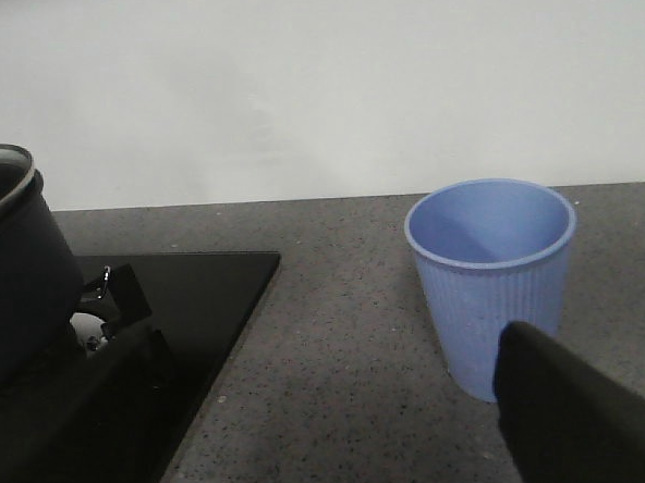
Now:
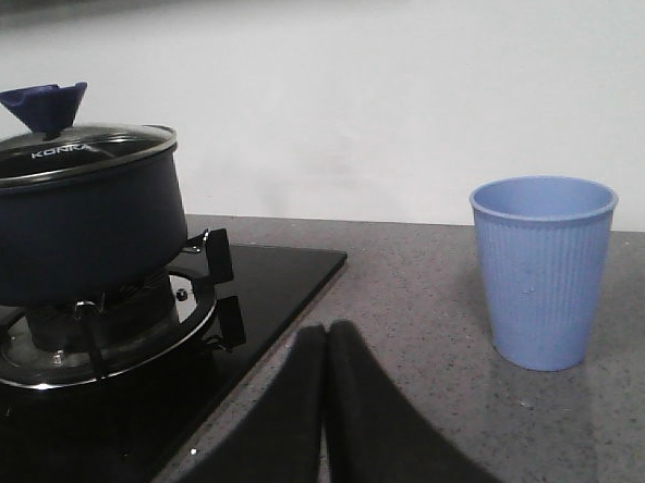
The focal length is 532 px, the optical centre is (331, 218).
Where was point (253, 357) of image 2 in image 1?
[181, 426]
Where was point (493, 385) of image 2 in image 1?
[452, 432]
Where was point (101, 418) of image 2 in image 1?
out of view
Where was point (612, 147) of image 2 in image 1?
[555, 95]
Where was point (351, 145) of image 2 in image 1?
[268, 118]
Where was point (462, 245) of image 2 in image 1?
[404, 225]
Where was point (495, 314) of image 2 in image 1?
[447, 350]
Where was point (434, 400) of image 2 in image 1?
[389, 463]
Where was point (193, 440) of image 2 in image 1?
out of view
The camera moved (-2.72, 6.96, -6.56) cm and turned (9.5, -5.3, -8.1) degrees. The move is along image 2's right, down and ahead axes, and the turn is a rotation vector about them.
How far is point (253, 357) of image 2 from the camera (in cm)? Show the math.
In image 1: (181, 426)
Lens distortion: small
Corrected for the turn = (181, 426) rotated by (-9.5, 5.3, 8.1) degrees = (188, 507)
Parallax in y = 507 - 357 = 150 px
Pixels from centre = 507 - 218 = 289 px
Depth = (focal length × move down - pixels from centre × move ahead) / parallax = (532 × 6.96 - 289 × (-6.56)) / 150 = (3702.72 - (-1895.84)) / 150 = 5598.56 / 150 = 37.3 cm
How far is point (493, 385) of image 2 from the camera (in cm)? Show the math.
In image 1: (452, 432)
Lens distortion: small
Corrected for the turn = (452, 432) rotated by (-9.5, 5.3, 8.1) degrees = (476, 571)
Parallax in y = 571 - 385 = 186 px
Pixels from centre = 571 - 218 = 353 px
Depth = (focal length × move down - pixels from centre × move ahead) / parallax = (532 × 6.96 - 353 × (-6.56)) / 186 = (3702.72 - (-2315.68)) / 186 = 6018.4 / 186 = 32.4 cm
